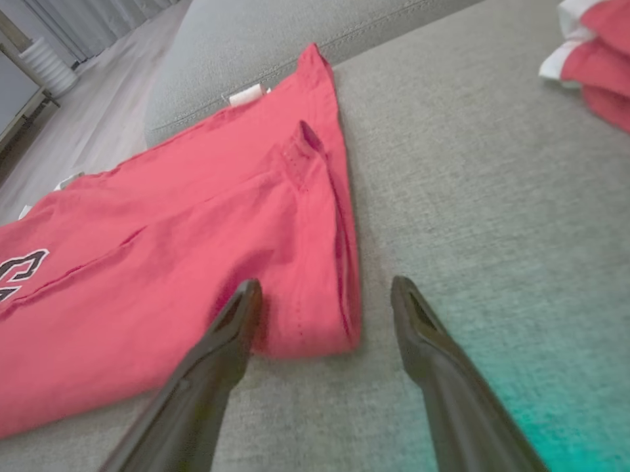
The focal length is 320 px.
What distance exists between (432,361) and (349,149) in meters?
0.113

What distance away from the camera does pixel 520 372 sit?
0.077 m

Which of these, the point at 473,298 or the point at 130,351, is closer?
the point at 473,298

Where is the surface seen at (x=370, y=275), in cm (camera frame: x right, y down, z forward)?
(1.9, 1.3, 11.0)

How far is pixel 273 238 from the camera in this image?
0.116 m

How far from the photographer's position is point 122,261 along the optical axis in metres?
0.153

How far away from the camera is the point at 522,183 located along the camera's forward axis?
4.35 inches

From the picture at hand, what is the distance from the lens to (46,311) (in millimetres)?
154

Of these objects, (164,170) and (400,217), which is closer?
(400,217)

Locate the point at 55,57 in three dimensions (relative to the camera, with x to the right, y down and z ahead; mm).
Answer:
(-1999, -1379, 2552)

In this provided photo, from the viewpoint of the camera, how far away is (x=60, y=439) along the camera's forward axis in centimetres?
11.9

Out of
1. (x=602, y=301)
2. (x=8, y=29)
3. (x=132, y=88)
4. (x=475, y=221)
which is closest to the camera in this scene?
(x=602, y=301)

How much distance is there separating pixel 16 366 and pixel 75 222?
11.1 cm

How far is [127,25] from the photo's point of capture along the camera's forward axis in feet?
9.927

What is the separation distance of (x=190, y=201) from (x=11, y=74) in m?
2.962

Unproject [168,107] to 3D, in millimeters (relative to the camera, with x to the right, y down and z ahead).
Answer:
(-186, -164, 427)

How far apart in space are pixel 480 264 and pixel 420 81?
120 mm

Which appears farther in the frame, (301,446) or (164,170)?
(164,170)

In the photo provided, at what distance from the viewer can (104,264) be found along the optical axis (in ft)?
0.515

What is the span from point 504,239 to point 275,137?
0.445ft

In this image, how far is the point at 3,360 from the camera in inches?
5.62

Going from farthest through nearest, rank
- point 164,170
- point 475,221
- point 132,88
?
point 132,88, point 164,170, point 475,221

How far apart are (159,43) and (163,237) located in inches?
103.83
